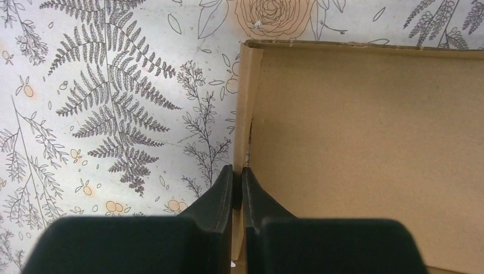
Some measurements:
Give the lateral move that would center the gripper on the box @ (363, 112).
A. 7 centimetres to the left
B. 7 centimetres to the right
B
The box — how far ahead of the fingertips along the approach axis? No need to be exact.
2 centimetres.
